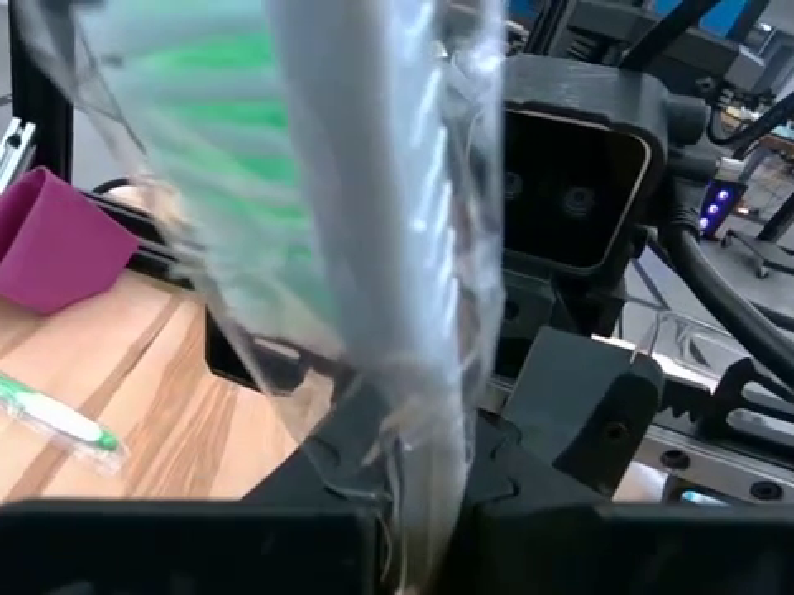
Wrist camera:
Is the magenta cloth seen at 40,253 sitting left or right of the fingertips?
left

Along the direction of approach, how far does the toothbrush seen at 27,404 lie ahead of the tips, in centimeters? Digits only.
19.9

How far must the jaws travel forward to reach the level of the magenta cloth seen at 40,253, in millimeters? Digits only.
286

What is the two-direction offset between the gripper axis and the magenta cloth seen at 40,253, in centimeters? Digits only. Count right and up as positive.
[-23.3, -5.1]

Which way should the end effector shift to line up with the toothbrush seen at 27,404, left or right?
left

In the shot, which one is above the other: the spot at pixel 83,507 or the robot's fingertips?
the robot's fingertips

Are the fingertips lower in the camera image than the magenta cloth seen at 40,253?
yes

